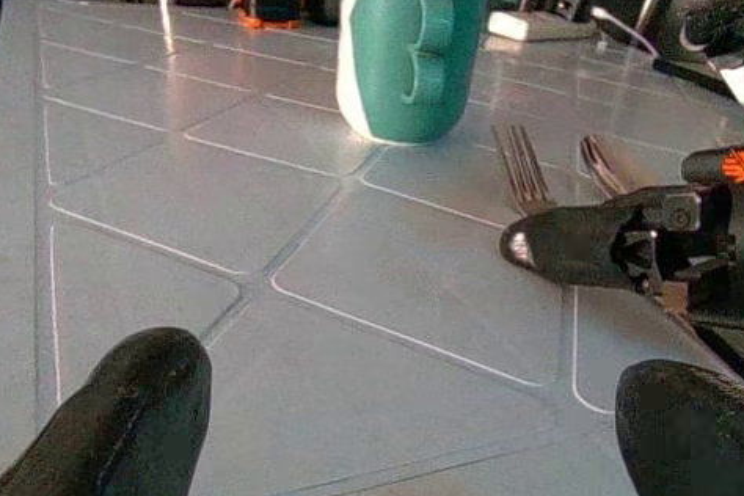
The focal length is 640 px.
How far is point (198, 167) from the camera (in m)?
0.308
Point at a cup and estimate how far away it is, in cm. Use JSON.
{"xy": [412, 11], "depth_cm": 31.4}
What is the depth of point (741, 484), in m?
0.071
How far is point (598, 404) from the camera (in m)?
0.185
